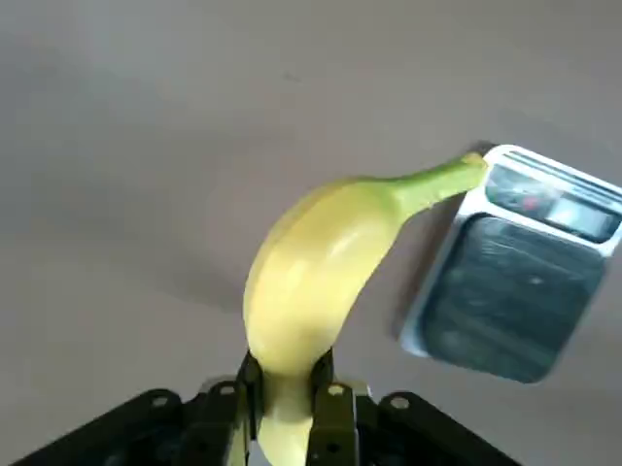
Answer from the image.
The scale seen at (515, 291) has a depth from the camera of 33.6 cm.
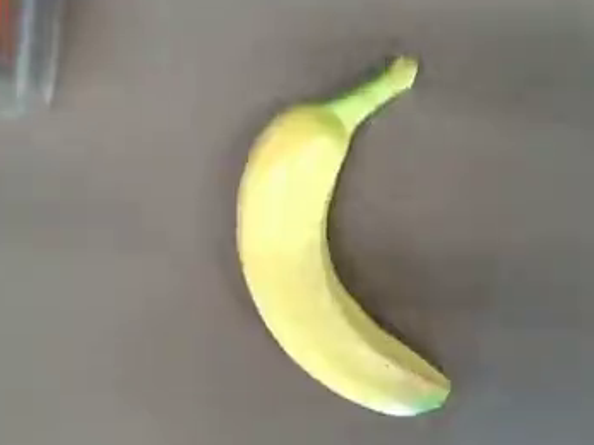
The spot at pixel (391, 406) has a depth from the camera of 32.6 cm.
